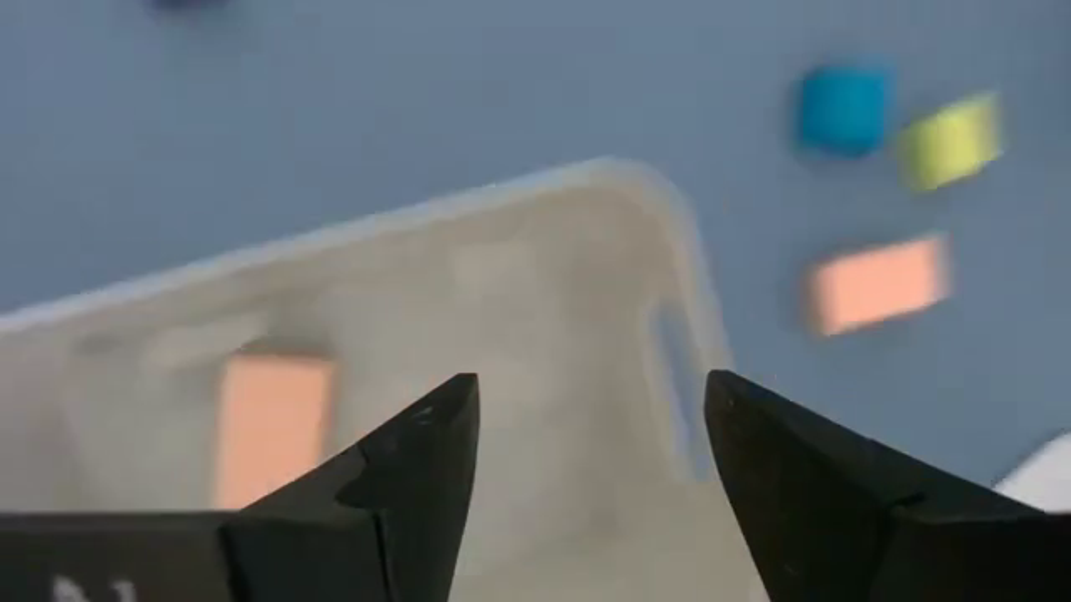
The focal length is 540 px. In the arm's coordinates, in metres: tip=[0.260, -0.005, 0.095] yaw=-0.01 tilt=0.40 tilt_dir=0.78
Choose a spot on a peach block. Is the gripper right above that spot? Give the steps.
Peach block: at (273, 425)
Spot straight below the gripper: (493, 340)
Offset right in the image ≈ -0.071 m
Offset up in the image ≈ -0.018 m
Image right, in the arm's axes = (cos(yaw), sin(yaw)) = (cos(-0.01), sin(-0.01)) = (1.000, -0.010)
Image up, in the arm's axes = (-sin(yaw), cos(yaw)) = (0.010, 1.000)
Move = offset right * image right + offset up * image up = -0.071 * (1.000, -0.010) + (-0.018) * (0.010, 1.000) = (-0.071, -0.017) m
New position = tip + move = (0.260, -0.005) + (-0.071, -0.017) = (0.189, -0.022) m
Length of the move = sqrt((-0.071)^2 + (-0.017)^2) = 0.073 m
Lined up (within 0.02 m)? 0.073 >= 0.02, so no
